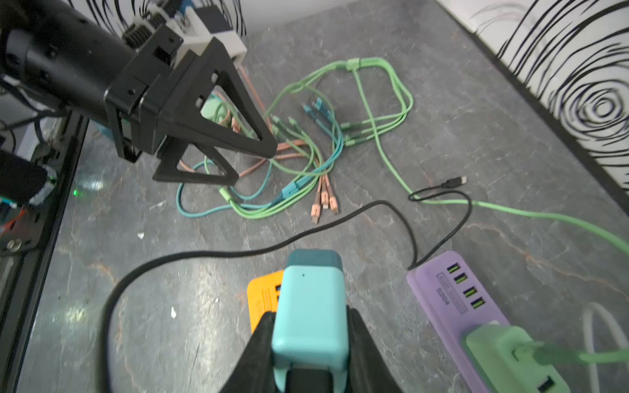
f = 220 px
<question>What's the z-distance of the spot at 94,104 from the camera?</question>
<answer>5.7 in</answer>
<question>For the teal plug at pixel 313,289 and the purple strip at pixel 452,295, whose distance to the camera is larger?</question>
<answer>the purple strip</answer>
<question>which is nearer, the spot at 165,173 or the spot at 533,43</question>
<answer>the spot at 165,173</answer>
